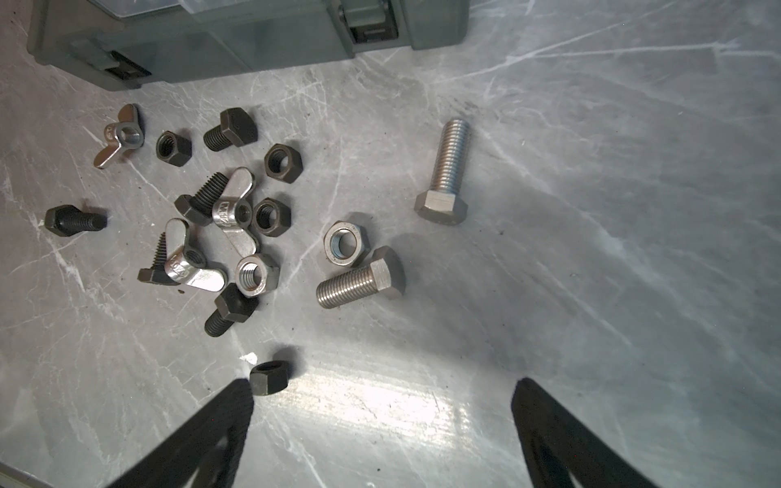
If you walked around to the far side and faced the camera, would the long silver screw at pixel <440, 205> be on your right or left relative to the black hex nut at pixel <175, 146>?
left

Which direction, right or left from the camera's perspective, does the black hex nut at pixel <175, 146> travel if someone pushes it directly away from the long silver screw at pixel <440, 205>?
left

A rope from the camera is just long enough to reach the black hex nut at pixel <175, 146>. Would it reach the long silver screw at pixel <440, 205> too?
yes

